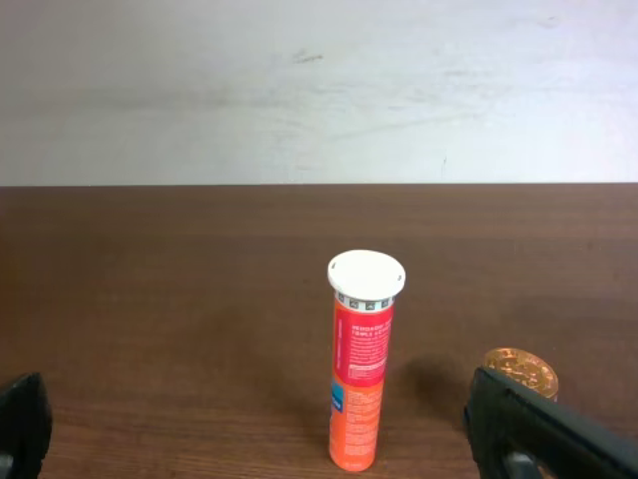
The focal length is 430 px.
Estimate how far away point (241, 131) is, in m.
0.60
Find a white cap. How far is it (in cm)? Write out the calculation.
Position in the image: (364, 273)
Edge pixels: (328, 275), (404, 275)
Apparent size = 404 − 328 = 76 px
Physical size ≈ 3.2 cm
Distance = focal length × physical size / apparent size = 430 × 3.2 / 76 = 18.1 cm
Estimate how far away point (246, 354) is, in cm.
34.5
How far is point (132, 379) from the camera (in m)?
0.33
